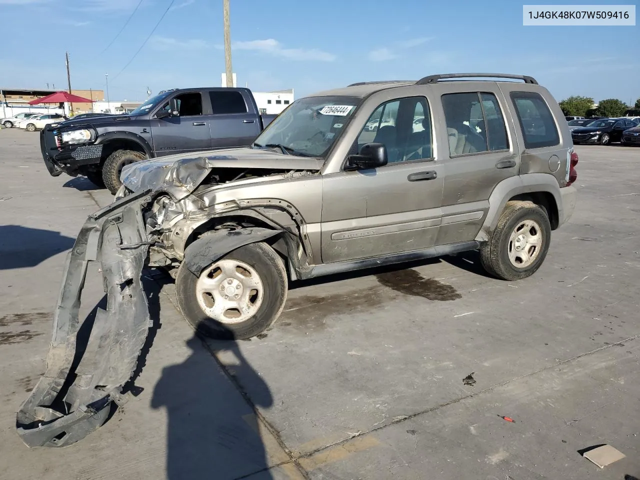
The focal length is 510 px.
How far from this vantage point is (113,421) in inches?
118

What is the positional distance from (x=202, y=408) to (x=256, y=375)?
1.60 ft

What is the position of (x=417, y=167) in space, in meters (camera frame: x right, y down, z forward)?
(0.87, -0.64, 4.54)

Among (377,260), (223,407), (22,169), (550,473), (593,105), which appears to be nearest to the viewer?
(550,473)

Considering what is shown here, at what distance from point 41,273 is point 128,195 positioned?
79.3 inches

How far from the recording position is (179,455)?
8.94ft

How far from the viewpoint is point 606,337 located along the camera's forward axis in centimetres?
412

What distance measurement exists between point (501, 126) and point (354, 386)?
3080mm

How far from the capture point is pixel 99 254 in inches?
138

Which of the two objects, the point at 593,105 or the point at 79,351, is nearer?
the point at 79,351

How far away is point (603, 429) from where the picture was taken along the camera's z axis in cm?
296

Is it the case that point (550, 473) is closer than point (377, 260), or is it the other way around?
point (550, 473)

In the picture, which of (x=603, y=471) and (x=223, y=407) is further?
(x=223, y=407)

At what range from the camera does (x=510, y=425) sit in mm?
2988

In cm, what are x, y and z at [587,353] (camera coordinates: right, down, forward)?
(202, 85, 386)

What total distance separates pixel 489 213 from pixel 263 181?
233cm

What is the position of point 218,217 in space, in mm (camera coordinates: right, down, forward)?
(-787, -176, 3951)

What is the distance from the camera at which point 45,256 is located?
6.14 m

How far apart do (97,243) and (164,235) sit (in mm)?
537

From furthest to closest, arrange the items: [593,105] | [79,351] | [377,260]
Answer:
[593,105], [377,260], [79,351]

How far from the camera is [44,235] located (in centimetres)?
704

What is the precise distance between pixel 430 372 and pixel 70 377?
245cm

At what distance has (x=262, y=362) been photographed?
368 centimetres
